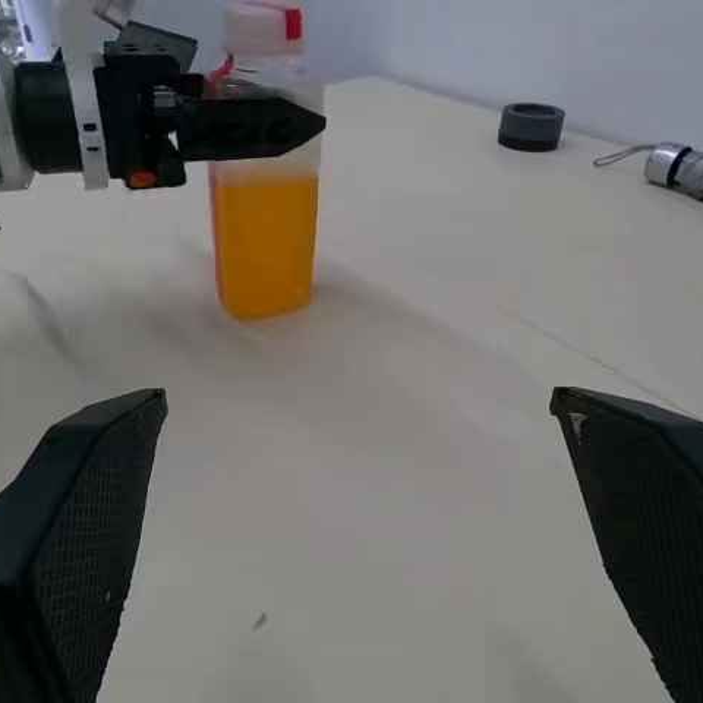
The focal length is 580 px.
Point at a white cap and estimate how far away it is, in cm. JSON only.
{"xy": [258, 28], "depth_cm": 29.0}
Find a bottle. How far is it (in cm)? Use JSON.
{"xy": [265, 198], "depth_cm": 32.5}
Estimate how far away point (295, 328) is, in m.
0.358
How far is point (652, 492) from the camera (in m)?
0.075
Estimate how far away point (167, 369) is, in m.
0.325
